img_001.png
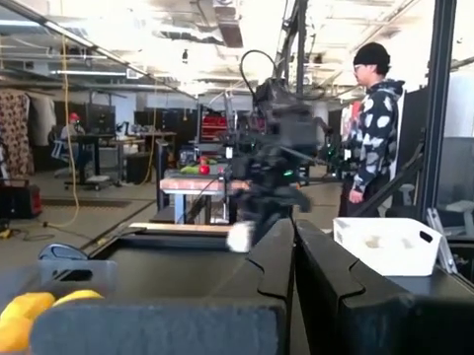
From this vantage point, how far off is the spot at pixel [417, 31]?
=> 12.5 ft.
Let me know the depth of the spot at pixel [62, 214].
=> 12.9 ft.
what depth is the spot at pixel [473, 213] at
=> 6.8 ft.
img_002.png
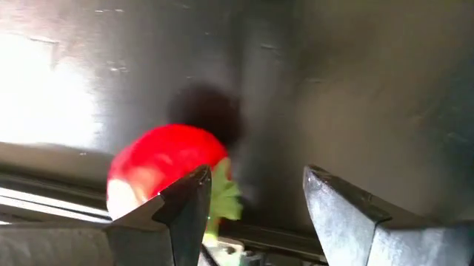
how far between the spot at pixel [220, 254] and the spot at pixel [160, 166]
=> 0.3 ft.
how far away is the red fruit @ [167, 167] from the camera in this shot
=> 0.4 ft.
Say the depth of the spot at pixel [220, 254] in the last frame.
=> 0.6 ft.
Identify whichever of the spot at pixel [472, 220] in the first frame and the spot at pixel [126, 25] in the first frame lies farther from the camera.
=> The spot at pixel [126, 25] in the first frame.
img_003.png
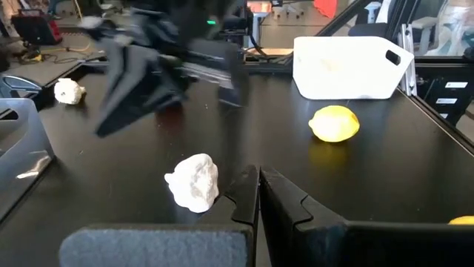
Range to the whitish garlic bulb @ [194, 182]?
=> 0.8 ft.
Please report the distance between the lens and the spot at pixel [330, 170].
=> 1.0 ft.
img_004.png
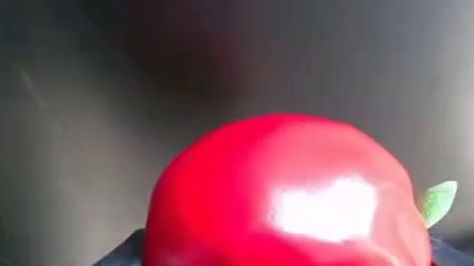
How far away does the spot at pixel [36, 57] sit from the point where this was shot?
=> 0.4 ft.
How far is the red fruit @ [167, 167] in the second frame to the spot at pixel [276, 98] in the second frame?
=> 0.2 ft.
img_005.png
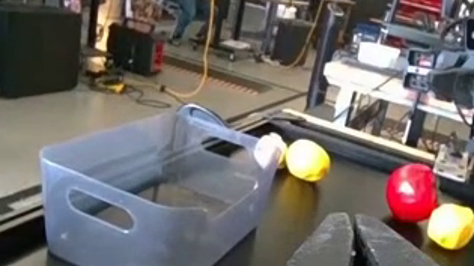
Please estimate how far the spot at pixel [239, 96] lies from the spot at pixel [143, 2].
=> 4.1 ft.
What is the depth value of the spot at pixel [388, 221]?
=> 1.8 ft.
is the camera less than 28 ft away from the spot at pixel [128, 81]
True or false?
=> True.
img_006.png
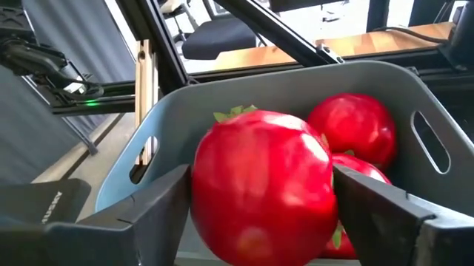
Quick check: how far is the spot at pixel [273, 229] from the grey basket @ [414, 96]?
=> 0.4 ft.
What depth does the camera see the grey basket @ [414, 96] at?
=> 0.5 ft.
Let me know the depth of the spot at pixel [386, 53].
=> 1.0 ft.
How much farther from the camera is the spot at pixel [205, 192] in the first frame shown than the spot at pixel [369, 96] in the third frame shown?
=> 4.5 ft.
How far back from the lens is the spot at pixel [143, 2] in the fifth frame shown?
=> 14.8 ft.
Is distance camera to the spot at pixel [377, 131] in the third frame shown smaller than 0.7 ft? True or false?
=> False.
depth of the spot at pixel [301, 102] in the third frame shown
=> 1.5 ft.
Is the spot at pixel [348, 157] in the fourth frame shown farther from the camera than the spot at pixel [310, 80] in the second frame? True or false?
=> False.
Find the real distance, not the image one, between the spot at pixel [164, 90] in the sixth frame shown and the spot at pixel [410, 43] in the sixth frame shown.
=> 1.2 ft.
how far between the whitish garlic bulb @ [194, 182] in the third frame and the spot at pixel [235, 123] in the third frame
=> 0.6 ft.
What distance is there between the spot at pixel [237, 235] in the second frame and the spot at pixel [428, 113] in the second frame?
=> 0.5 ft.
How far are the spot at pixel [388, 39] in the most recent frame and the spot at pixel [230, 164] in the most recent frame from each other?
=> 1.3 ft.
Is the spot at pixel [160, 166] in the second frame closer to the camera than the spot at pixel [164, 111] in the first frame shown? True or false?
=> True.
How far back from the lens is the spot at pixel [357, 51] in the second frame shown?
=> 0.4 ft.
